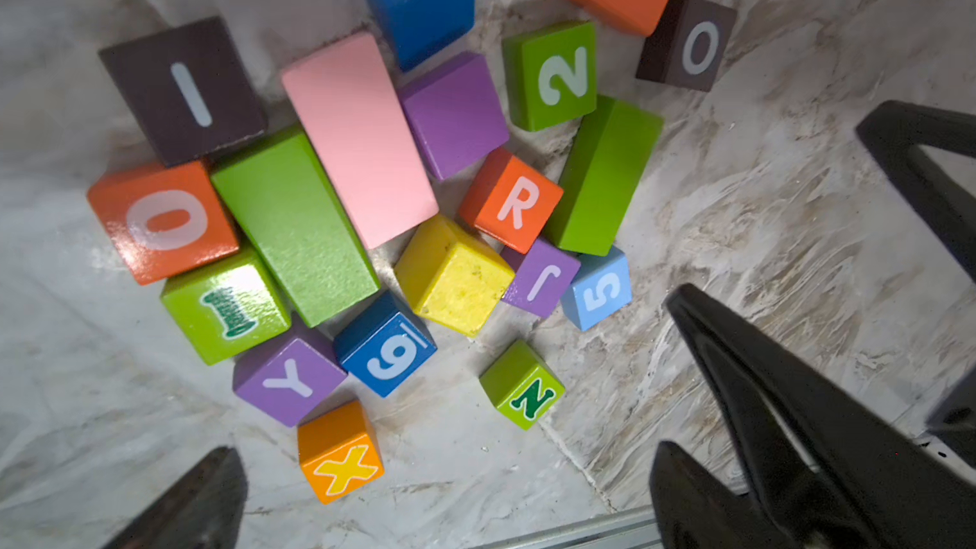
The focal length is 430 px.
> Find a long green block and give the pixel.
(602, 174)
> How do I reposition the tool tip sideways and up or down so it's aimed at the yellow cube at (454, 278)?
0.2 centimetres to the right, then 0.5 centimetres up
